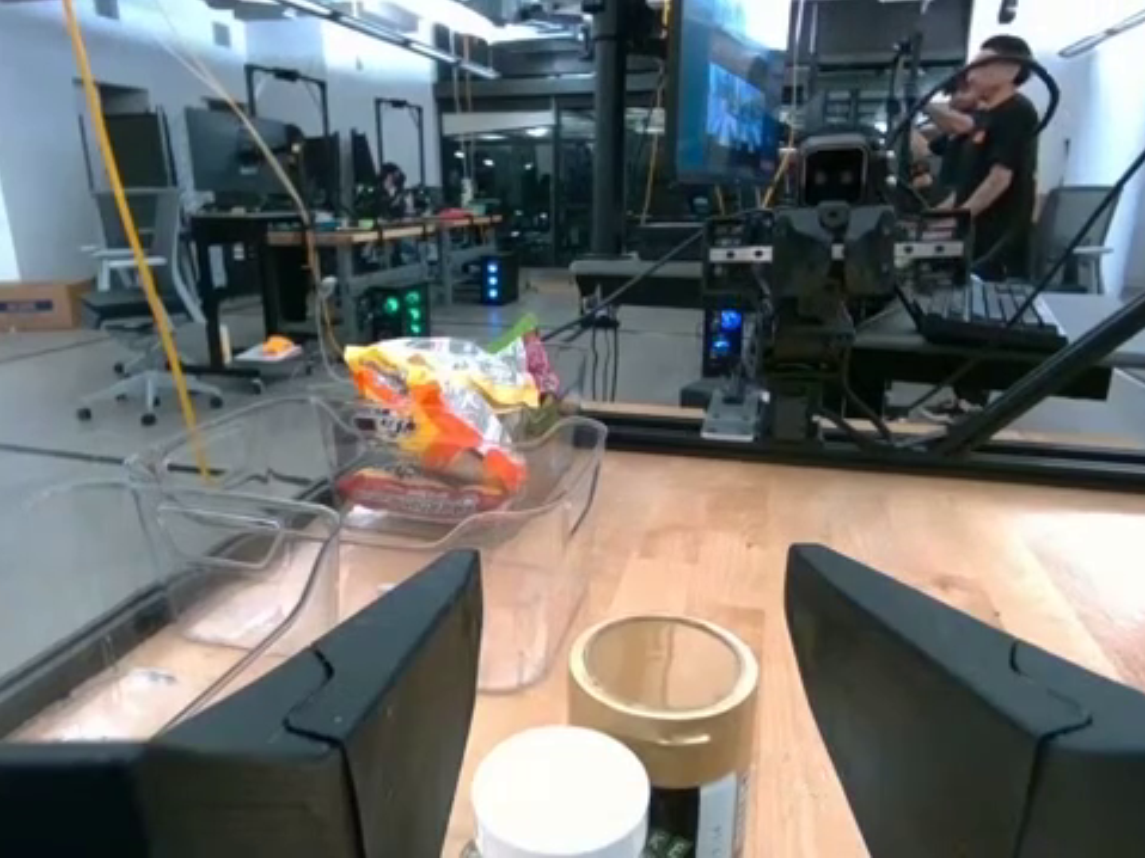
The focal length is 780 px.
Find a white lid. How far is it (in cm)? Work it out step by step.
Position in the image: (562, 785)
Edge pixels: (472, 792), (648, 792)
Apparent size = 648 − 472 = 176 px
Actual size ≈ 4.3 cm
Distance = focal length × actual size ÷ apparent size = 780 × 4.3 ÷ 176 = 19.1 cm
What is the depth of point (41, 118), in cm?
547.3
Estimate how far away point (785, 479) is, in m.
0.70
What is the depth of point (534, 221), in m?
5.01
